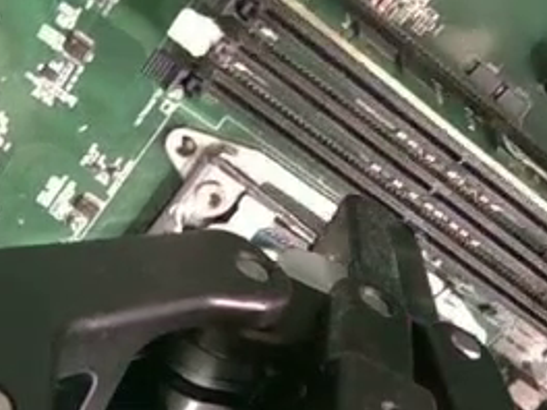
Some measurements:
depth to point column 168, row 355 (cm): 11
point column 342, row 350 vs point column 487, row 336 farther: point column 487, row 336
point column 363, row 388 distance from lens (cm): 9
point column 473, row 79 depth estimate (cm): 19
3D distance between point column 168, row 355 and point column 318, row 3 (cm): 10
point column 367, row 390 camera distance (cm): 9
